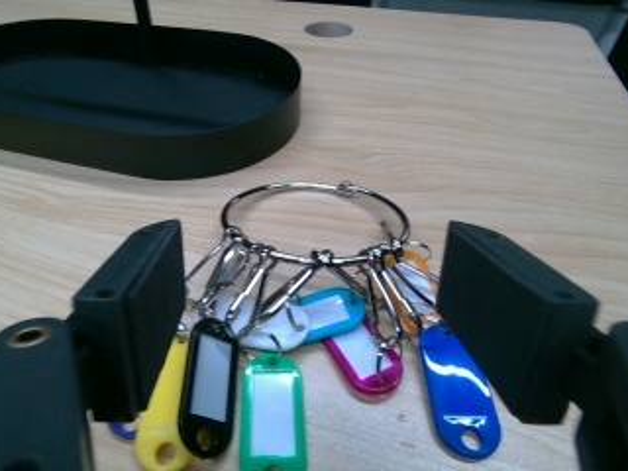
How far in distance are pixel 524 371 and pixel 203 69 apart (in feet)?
1.129

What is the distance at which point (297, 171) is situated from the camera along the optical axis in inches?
10.01

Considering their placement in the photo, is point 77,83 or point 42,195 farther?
point 77,83

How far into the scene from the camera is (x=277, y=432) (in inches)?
5.49

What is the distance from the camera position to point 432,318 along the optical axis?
168 millimetres

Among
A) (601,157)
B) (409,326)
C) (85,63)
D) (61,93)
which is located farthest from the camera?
(85,63)

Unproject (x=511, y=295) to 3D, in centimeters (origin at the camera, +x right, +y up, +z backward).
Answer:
(3.5, -1.1, -8.0)

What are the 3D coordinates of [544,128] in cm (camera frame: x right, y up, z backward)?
(15.5, 7.2, -30.1)

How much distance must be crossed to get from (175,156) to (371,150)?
12.1 cm

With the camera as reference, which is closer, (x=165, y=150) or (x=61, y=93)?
(x=165, y=150)

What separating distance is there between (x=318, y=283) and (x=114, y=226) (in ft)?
0.361

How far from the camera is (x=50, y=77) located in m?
0.337

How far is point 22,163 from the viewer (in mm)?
250

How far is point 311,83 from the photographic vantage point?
1.125 ft

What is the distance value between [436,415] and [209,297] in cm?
9.3

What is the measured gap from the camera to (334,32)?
43.3cm

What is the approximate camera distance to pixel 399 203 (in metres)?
0.237
